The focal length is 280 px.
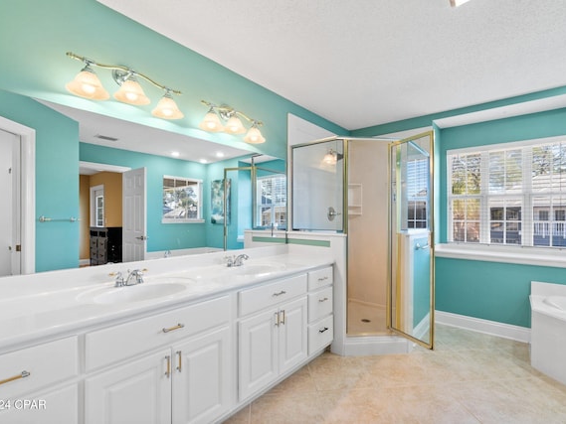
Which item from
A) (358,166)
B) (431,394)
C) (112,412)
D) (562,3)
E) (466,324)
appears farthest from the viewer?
(358,166)

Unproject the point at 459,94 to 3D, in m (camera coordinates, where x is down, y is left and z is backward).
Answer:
(-1.20, -1.81, -2.78)

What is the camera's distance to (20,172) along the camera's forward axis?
140 centimetres

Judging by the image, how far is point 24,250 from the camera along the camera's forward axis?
4.64 feet

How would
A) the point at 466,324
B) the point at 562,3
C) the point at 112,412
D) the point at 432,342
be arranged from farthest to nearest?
the point at 466,324
the point at 432,342
the point at 562,3
the point at 112,412

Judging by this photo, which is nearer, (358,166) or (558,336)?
(558,336)

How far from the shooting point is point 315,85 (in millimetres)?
2693

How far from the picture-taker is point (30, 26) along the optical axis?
1.46m

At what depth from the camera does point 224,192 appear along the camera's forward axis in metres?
2.38

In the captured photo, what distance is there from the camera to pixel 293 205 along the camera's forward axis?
305cm

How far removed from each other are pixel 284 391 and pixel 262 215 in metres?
1.48

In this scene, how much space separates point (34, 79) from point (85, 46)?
346mm

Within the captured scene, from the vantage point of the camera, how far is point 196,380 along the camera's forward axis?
4.73 feet

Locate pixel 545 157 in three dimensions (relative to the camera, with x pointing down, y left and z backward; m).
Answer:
(-0.61, -2.91, -2.97)

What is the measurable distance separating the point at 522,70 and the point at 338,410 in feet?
10.0

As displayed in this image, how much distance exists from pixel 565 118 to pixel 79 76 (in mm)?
4298

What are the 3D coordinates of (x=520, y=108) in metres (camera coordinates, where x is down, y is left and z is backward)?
(-1.11, -2.55, -2.89)

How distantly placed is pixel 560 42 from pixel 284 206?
2492 mm

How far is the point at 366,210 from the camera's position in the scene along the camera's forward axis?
3.81 meters

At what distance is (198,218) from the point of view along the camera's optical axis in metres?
2.23

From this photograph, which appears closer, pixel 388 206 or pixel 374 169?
pixel 388 206

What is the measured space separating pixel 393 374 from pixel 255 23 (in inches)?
111

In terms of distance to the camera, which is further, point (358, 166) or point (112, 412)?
point (358, 166)
